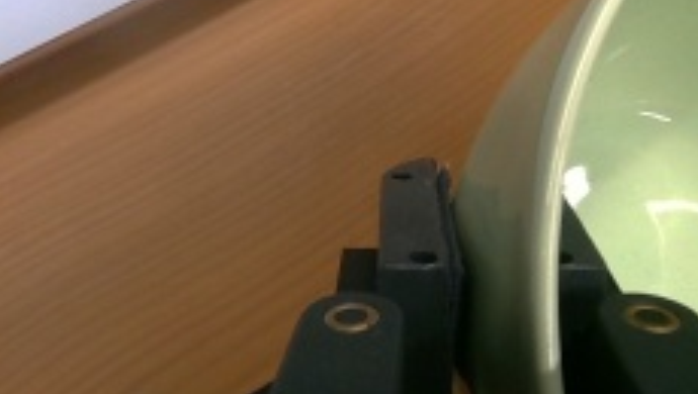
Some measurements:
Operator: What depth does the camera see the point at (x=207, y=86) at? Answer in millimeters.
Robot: 158 mm
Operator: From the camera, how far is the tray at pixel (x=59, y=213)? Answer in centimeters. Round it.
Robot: 14 cm
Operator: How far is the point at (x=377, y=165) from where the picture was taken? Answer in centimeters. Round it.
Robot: 16 cm
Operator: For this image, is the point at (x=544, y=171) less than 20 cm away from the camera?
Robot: Yes
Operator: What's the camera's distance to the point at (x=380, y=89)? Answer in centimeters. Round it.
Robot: 17 cm
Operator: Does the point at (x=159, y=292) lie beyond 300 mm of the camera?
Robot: No
